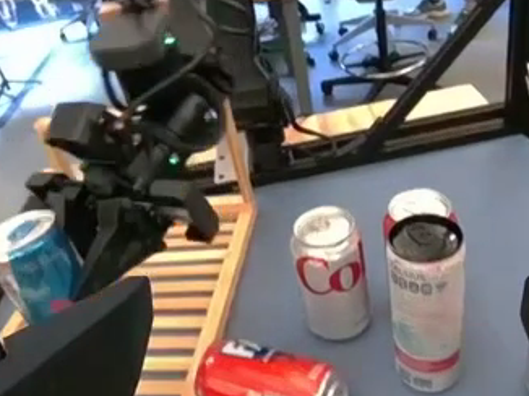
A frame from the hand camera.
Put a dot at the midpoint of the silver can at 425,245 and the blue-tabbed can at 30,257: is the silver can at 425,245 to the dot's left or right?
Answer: Right.
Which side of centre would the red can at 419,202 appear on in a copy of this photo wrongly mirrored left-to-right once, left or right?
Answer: Left.
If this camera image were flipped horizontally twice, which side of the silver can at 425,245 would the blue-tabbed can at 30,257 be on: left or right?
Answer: Left.
